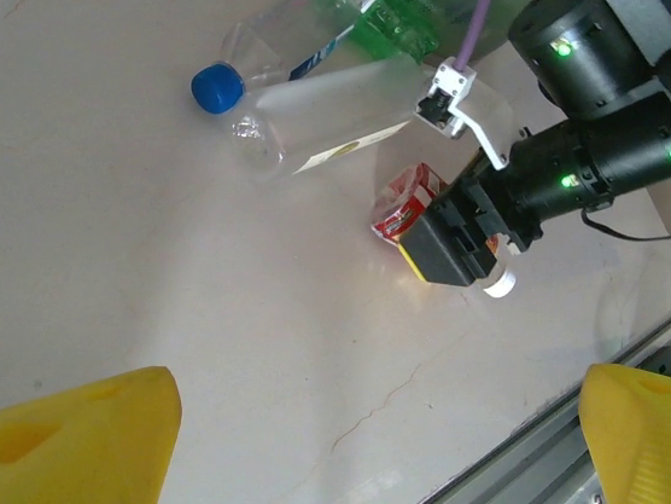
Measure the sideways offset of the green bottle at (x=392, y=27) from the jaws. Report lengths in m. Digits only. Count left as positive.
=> -0.015
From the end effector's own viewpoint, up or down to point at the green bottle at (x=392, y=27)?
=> up
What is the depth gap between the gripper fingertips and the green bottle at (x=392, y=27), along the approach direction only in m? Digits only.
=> 0.391
